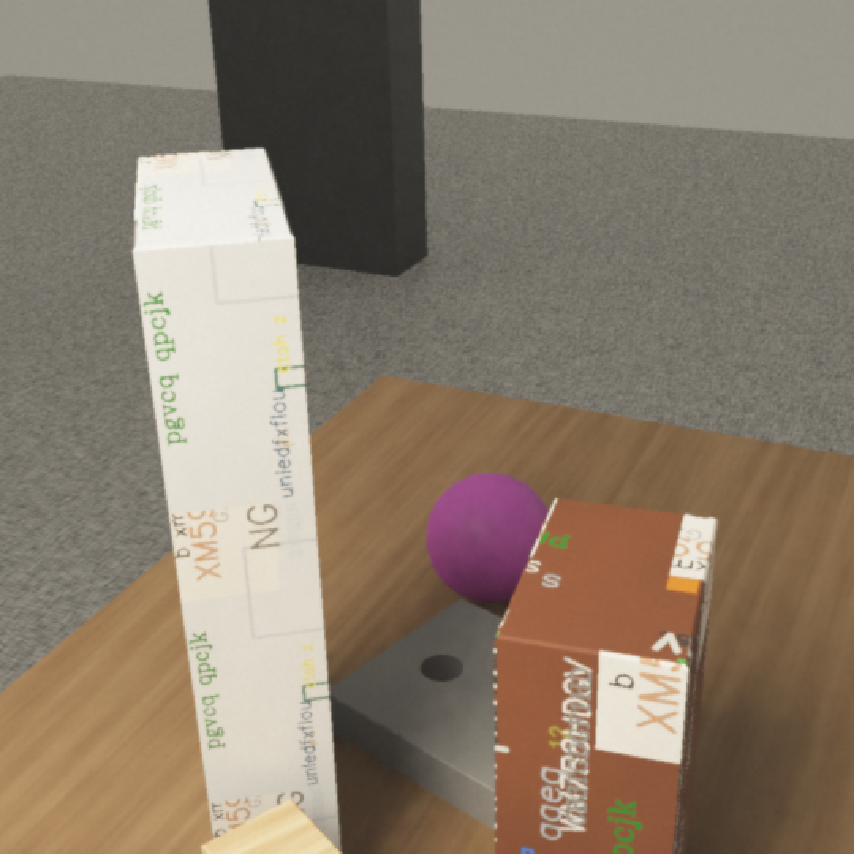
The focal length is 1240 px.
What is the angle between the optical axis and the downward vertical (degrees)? approximately 64 deg
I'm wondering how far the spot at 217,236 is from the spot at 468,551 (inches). approximately 9.8in
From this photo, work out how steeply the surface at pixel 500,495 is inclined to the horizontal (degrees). approximately 20 deg
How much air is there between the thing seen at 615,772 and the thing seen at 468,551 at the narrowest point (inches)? approximately 4.2in
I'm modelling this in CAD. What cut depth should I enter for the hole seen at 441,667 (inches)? approximately 0.4in
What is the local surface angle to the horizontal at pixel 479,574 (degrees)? approximately 86 deg
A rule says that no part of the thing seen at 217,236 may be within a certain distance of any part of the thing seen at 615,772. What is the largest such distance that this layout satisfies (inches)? approximately 2.1in
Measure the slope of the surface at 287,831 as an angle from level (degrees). approximately 0 deg
